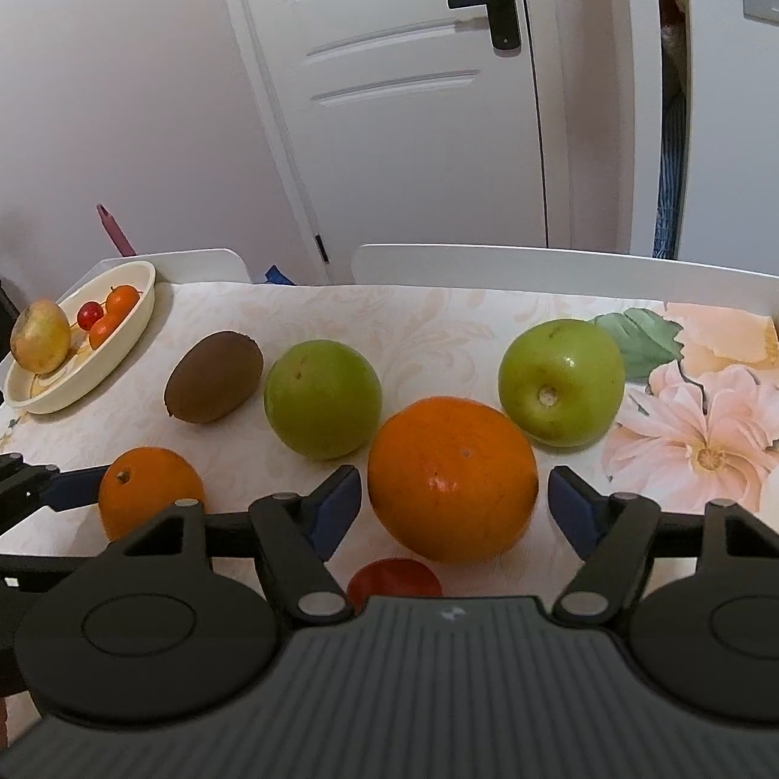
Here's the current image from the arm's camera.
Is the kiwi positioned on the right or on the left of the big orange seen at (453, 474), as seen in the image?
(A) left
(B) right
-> (A) left
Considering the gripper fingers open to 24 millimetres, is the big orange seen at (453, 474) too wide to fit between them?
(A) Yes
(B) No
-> (A) Yes
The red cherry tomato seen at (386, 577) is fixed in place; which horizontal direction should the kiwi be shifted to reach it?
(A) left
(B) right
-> (B) right
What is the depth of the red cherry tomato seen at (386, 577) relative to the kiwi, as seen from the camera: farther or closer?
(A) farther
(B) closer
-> (B) closer
